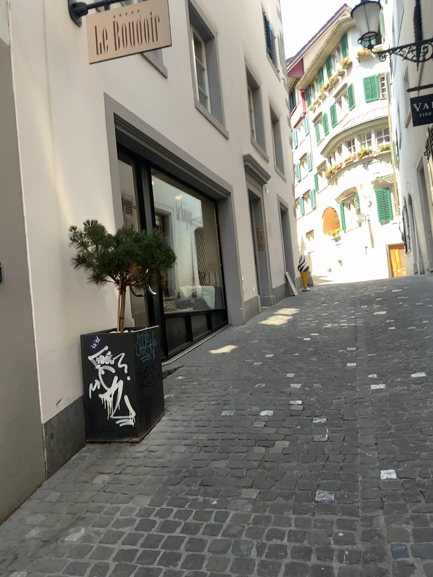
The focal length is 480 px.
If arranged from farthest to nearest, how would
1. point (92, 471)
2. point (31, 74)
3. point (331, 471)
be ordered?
point (31, 74)
point (92, 471)
point (331, 471)

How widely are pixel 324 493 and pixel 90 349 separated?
1868 millimetres

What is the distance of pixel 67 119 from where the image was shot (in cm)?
365

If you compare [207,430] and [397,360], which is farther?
[397,360]

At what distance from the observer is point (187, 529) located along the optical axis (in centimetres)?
220

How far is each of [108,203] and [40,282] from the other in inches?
48.5

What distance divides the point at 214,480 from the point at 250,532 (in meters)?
0.53

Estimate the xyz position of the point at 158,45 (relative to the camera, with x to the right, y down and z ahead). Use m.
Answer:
(-0.48, -1.93, 3.85)

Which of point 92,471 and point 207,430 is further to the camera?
point 207,430

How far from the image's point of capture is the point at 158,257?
3.50m

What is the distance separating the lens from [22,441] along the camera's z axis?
270 centimetres

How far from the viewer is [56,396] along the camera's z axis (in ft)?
10.1

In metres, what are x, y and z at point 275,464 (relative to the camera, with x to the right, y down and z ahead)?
(0.33, 1.01, 2.75)

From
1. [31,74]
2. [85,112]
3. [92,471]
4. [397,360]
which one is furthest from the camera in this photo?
[397,360]

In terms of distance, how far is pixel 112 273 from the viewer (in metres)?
3.48

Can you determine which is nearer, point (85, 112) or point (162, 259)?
point (162, 259)

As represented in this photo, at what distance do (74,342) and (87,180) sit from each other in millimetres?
1328

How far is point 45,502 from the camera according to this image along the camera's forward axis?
2605 millimetres

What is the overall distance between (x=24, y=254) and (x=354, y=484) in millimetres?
2240

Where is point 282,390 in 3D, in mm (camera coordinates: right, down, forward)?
(546, 873, 4082)

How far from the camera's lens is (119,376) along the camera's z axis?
10.9 ft

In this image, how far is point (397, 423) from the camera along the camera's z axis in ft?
10.1

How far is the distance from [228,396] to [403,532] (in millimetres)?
2160
